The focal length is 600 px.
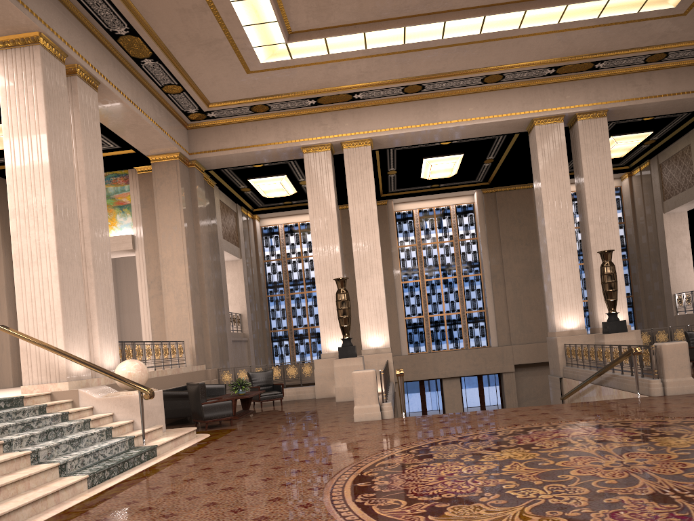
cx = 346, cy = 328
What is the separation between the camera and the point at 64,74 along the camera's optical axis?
31.6 ft

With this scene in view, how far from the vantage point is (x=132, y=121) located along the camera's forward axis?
12574 millimetres

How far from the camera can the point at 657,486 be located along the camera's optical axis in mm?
4390

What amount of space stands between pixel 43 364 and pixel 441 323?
15468 mm

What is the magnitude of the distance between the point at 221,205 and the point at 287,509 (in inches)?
596

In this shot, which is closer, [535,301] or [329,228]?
[329,228]

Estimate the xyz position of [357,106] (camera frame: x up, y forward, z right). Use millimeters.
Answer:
(5561, 14908, 262)

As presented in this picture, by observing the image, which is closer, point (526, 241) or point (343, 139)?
point (343, 139)

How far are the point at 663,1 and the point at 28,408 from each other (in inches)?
522

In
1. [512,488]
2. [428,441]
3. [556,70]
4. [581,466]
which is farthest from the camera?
[556,70]

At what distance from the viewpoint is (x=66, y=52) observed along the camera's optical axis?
31.5 ft

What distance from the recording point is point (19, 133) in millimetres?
8992

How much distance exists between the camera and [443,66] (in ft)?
44.3

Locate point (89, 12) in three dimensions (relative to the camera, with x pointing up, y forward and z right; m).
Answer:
(5.33, 10.07, -4.35)

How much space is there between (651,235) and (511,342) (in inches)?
228

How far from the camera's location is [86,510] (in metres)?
5.31

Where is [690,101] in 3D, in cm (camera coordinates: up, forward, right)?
(553, 1451, 834)

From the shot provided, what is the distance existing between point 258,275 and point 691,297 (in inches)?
572

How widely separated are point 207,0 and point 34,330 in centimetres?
619

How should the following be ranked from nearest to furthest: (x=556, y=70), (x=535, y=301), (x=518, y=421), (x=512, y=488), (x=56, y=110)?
1. (x=512, y=488)
2. (x=518, y=421)
3. (x=56, y=110)
4. (x=556, y=70)
5. (x=535, y=301)

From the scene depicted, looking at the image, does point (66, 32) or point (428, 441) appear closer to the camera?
point (428, 441)

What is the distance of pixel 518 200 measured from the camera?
69.9 feet

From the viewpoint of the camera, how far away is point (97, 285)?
10.1 meters
